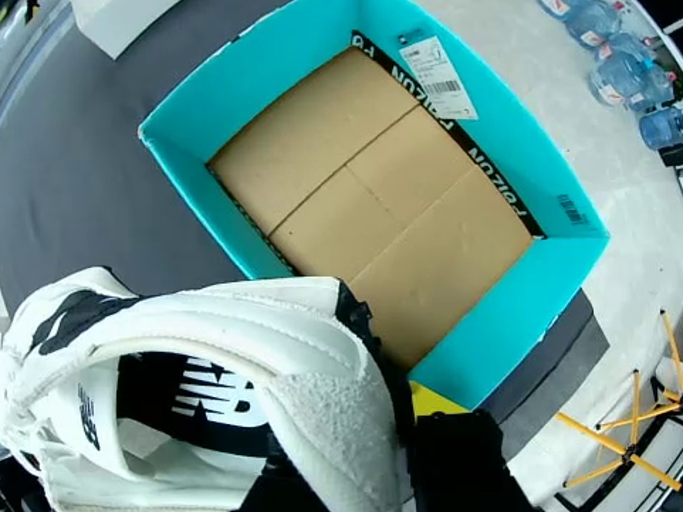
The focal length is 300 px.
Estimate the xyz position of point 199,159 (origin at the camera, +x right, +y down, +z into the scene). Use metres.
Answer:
(-0.188, -0.125, 0.344)

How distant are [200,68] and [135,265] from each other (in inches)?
11.78

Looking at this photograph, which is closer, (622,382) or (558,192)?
(558,192)

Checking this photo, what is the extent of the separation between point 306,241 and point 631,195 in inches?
78.58

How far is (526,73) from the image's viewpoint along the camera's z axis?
115.3 cm

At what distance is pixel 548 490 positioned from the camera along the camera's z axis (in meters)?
1.131

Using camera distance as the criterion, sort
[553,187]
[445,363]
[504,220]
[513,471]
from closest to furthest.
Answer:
[553,187] < [445,363] < [504,220] < [513,471]

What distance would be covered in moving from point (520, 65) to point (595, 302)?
1.371m

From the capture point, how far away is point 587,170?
115.8 centimetres

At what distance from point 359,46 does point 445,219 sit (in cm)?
28.0

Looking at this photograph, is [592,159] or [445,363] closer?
[445,363]

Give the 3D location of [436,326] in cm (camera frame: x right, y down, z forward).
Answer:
(12.3, 9.3, 36.7)

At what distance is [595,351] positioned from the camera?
0.376 meters

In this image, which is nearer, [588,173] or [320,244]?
[320,244]

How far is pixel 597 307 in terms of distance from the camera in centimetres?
115.9

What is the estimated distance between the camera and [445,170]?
0.367 metres

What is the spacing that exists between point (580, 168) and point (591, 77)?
27.89 inches

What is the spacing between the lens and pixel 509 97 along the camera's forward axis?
22.1cm

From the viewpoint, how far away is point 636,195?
3.783 ft

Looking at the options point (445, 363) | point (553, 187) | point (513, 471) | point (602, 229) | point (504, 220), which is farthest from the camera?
point (513, 471)

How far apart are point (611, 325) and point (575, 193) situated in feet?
5.436

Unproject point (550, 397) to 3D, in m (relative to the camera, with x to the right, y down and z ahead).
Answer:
(0.351, 0.244, 0.376)

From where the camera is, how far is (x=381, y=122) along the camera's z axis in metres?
0.365
